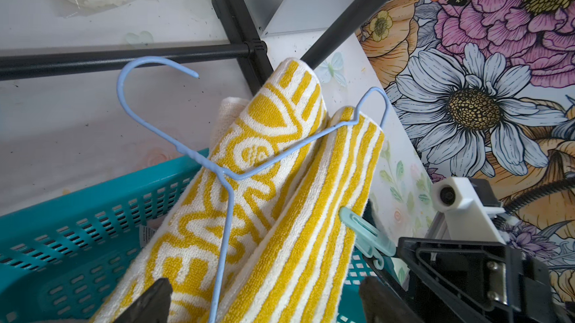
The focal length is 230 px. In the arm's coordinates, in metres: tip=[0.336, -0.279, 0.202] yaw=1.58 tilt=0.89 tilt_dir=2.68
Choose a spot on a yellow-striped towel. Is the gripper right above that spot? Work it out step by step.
Yellow-striped towel: pixel (290, 239)
Going straight down, the gripper lands at: (223, 273)
Offset right in the picture: about 0.041 m
Offset up in the picture: about 0.019 m
Picture right, in the arm's axes = (cos(yaw), sin(yaw)) = (cos(1.58), sin(1.58)) = (-0.009, 1.000)
Picture up, in the arm's axes = (-sin(yaw), cos(yaw)) = (-1.000, -0.009)
Move = offset right * picture right + offset up * picture up = 0.041 * (-0.009, 1.000) + 0.019 * (-1.000, -0.009) = (-0.019, 0.041) m
New position = tip + move = (0.336, -0.279) + (-0.019, 0.041) = (0.317, -0.238) m
Distance to move = sqrt((-0.019)^2 + 0.041^2) = 0.045 m
Lined up (within 0.02 m)? 0.045 >= 0.02, so no
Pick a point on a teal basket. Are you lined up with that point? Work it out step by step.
Teal basket: pixel (43, 261)
Going straight down, the gripper lands at: (223, 273)
Offset right in the picture: about -0.112 m
Offset up in the picture: about 0.003 m
Picture right, in the arm's axes = (cos(yaw), sin(yaw)) = (cos(1.58), sin(1.58)) = (-0.009, 1.000)
Picture up, in the arm's axes = (-sin(yaw), cos(yaw)) = (-1.000, -0.009)
Move = offset right * picture right + offset up * picture up = -0.112 * (-0.009, 1.000) + 0.003 * (-1.000, -0.009) = (-0.002, -0.112) m
New position = tip + move = (0.336, -0.279) + (-0.002, -0.112) = (0.334, -0.391) m
Distance to move = sqrt((-0.002)^2 + (-0.112)^2) = 0.112 m
Lined up (within 0.02 m)? 0.112 >= 0.02, so no
